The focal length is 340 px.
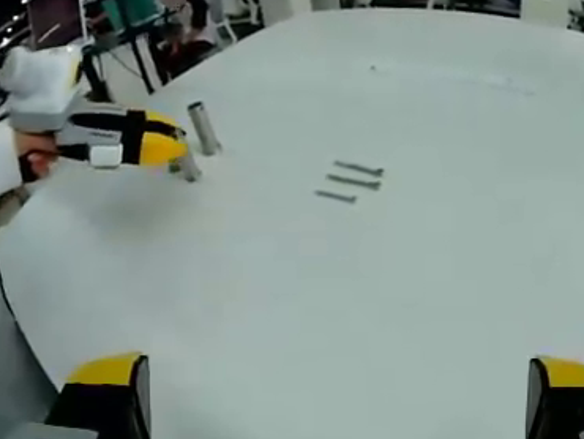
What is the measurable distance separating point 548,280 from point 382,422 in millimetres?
148

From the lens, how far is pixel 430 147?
12.35 inches

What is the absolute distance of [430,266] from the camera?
0.713 feet

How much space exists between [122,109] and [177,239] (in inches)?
5.86

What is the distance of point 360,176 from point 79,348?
0.298 meters

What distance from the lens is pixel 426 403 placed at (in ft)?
0.502

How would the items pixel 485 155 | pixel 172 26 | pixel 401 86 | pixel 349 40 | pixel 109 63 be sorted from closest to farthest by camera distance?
pixel 485 155 < pixel 401 86 < pixel 349 40 < pixel 109 63 < pixel 172 26

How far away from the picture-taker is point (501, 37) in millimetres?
564

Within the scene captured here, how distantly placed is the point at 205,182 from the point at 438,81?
0.350 m

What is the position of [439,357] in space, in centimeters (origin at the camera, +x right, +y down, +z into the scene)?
(8.4, 8.1, 17.0)

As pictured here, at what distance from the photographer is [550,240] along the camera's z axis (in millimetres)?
200

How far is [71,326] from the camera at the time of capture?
0.250m

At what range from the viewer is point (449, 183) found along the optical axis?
0.885 feet

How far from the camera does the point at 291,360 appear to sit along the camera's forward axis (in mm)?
193

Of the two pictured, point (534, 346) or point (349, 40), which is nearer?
point (534, 346)

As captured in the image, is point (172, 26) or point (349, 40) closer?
point (349, 40)

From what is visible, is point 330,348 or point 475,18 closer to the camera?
point 330,348

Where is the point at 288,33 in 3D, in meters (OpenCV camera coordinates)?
(-0.019, -0.508, 0.824)

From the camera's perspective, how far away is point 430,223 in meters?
0.244

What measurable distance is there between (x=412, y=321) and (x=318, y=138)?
0.787ft

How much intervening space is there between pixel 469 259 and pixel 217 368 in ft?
0.613

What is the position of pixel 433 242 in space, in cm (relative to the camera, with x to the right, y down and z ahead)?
(10.3, 1.7, 23.0)

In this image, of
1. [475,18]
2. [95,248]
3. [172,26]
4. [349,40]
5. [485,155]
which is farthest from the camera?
[172,26]
